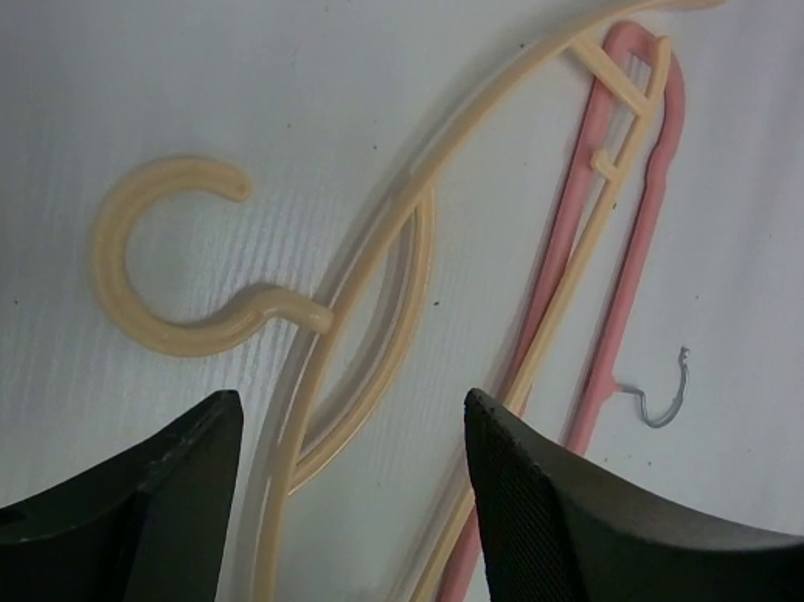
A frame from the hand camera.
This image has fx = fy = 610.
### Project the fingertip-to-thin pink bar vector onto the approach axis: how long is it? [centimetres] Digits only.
20.4

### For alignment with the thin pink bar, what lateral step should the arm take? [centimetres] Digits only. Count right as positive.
+13.1

